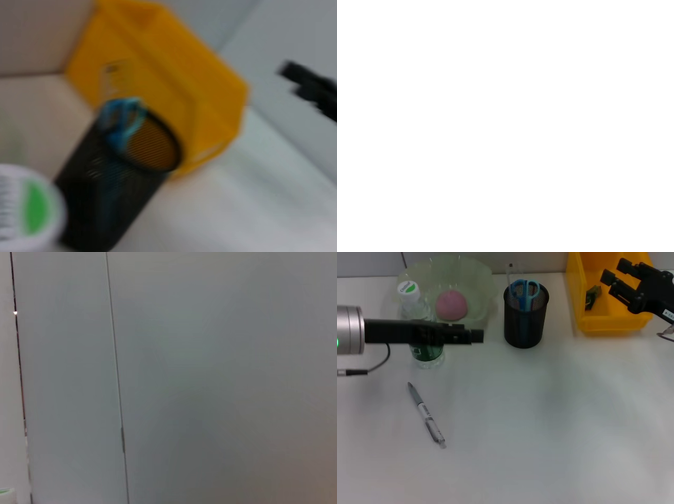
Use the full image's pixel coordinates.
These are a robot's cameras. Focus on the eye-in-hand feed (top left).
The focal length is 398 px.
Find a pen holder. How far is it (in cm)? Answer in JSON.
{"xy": [110, 193], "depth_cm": 30.5}
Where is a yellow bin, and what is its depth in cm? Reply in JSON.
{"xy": [163, 82], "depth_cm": 43.5}
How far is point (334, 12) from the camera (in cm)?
75.4
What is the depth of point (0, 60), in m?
0.433
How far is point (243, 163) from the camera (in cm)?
61.5
